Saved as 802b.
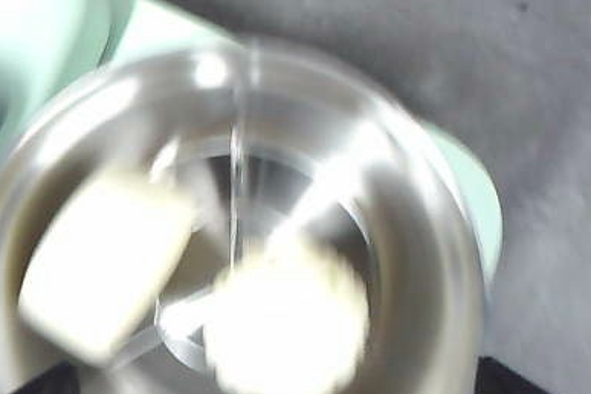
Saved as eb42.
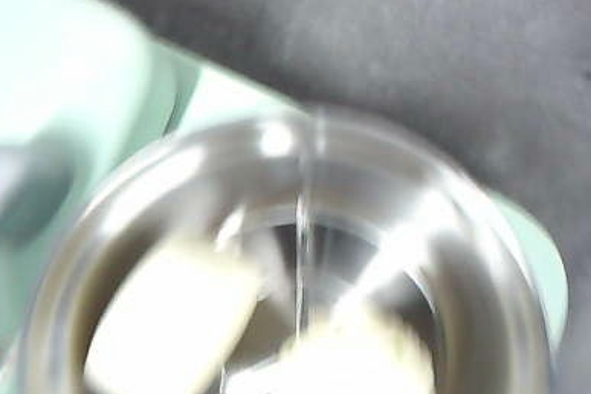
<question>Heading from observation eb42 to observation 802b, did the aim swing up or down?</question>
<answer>down</answer>
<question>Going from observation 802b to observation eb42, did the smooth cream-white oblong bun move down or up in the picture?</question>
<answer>down</answer>
